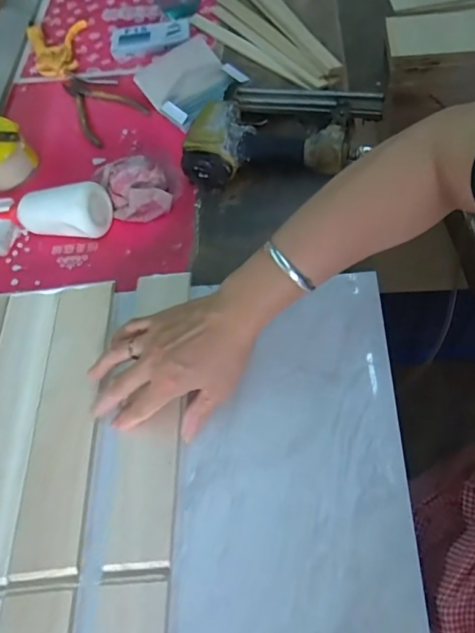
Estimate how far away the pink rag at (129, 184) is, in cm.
59.6
